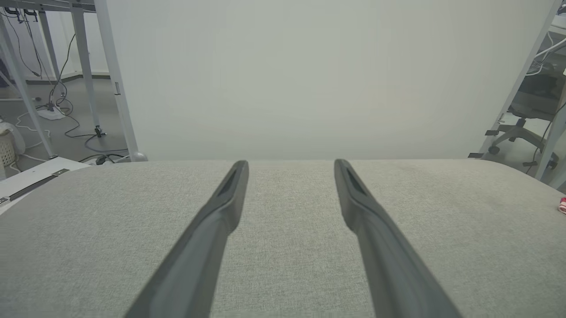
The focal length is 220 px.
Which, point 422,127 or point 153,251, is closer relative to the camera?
point 153,251

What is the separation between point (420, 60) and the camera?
1.835 ft

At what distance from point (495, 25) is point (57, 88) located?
2.55m

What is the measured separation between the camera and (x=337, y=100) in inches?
22.46

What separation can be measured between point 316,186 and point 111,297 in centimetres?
27.3

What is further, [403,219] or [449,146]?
[449,146]

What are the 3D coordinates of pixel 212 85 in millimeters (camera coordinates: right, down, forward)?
(-162, -151, 493)

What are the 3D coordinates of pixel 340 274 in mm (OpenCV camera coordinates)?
(58, 124, 215)

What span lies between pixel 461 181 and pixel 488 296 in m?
0.26

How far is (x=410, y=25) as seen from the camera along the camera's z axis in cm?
51.5

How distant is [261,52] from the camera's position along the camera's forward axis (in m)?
0.48

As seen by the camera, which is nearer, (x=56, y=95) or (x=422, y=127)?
(x=422, y=127)

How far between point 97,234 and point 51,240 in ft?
0.16

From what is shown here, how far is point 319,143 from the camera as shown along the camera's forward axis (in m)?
0.62

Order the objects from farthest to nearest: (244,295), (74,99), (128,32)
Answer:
(74,99) → (128,32) → (244,295)

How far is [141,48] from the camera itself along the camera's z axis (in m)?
0.43

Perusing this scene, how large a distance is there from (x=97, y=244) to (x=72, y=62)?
2755 mm

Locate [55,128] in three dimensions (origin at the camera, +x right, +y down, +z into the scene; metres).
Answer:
(-1.350, -0.138, 1.211)

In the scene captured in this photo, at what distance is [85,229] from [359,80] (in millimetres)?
600

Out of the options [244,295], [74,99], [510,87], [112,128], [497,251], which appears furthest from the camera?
[74,99]

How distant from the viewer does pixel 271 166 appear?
0.39 metres

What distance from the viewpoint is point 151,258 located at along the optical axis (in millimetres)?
217

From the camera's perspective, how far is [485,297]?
0.675 ft
